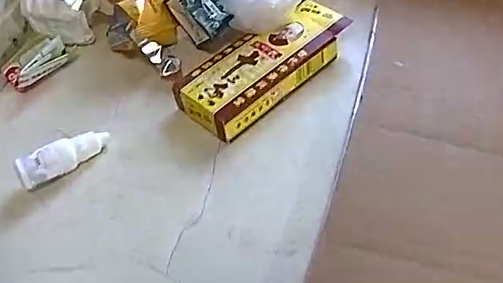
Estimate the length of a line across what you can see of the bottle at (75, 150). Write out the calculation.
Actual size ≈ 7.5 cm
Edges: (18, 178), (108, 134)
Size in the image = √((108 - 18)² + (178 - 134)²) = 100 px
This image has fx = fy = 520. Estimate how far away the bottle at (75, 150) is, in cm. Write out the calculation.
Distance = focal length × actual size / size in the image = 520 × 7.5 / 100 = 39.0 cm
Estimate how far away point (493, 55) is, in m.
0.348
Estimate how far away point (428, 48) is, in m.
0.363
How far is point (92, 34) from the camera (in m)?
0.457
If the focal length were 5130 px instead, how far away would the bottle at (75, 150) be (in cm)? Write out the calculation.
Distance = focal length × actual size / size in the image = 5130 × 7.5 / 100 = 384.8 cm
